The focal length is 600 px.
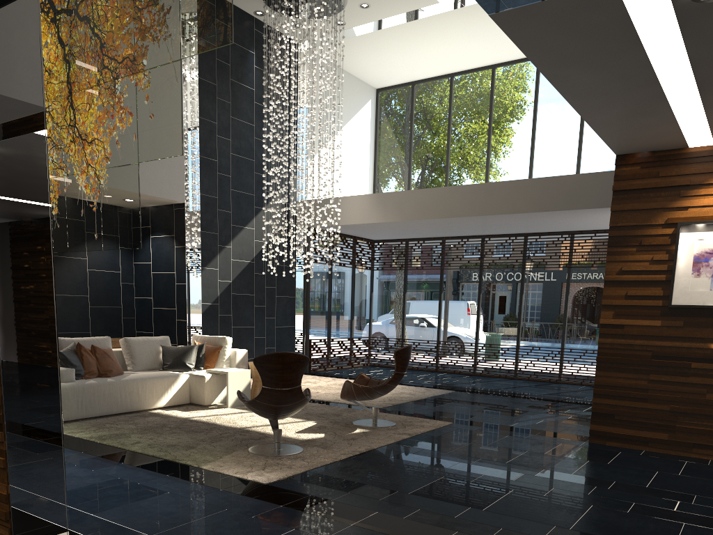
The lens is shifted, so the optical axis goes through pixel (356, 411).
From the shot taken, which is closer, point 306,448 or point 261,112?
point 306,448

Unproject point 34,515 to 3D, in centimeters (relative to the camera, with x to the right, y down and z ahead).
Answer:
(-175, 56, 327)

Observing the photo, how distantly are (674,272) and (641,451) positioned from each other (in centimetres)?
171

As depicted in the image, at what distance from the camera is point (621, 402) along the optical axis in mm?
5957

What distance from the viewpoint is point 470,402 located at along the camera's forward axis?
8.65 metres

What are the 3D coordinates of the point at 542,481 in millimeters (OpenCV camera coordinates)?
(1455, 546, 4690)

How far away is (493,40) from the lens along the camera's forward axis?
10.4 meters

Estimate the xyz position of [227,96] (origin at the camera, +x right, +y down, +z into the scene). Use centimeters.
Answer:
(-205, -500, 953)

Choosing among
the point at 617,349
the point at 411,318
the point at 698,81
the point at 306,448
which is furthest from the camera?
the point at 411,318

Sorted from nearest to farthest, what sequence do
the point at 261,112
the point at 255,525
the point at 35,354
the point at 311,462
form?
the point at 35,354 < the point at 255,525 < the point at 311,462 < the point at 261,112

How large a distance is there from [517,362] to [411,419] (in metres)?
5.41

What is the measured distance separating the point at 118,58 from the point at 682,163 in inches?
187

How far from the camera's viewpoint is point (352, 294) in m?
12.9

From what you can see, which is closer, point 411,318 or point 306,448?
point 306,448

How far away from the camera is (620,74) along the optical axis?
3.81 m

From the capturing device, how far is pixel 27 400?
125 inches

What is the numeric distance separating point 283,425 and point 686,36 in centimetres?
474

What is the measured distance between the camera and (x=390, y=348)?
1348cm

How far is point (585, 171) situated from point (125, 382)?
28.7 ft

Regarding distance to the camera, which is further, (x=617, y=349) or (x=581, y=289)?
(x=581, y=289)

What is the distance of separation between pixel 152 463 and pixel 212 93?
22.7ft

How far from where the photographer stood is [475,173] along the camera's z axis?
39.0ft

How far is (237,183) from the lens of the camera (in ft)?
32.6
